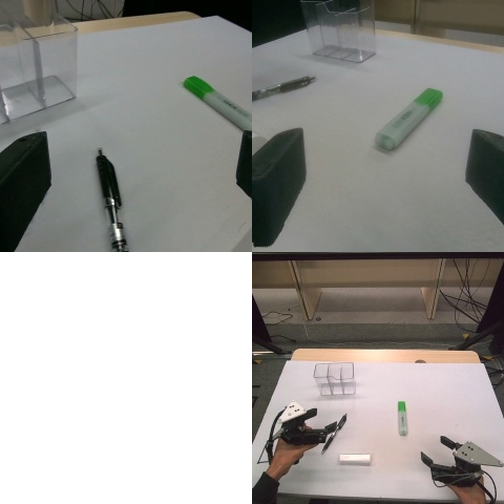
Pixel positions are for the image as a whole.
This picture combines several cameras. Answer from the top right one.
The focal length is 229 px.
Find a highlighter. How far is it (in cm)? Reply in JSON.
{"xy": [411, 119], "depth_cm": 25.0}
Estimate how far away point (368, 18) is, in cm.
39.6
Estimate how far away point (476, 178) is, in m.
0.092
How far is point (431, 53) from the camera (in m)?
0.430
